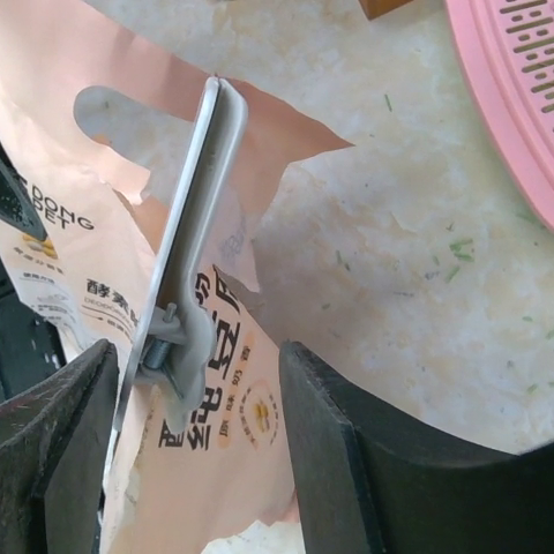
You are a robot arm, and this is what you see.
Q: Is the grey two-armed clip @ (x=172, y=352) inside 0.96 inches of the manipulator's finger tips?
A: yes
